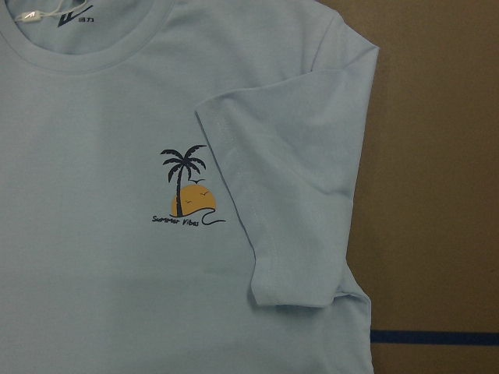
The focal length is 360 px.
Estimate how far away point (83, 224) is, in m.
0.306
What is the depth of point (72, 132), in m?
0.319
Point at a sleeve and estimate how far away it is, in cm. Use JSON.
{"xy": [284, 139], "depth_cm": 30.5}
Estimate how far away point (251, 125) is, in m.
0.305
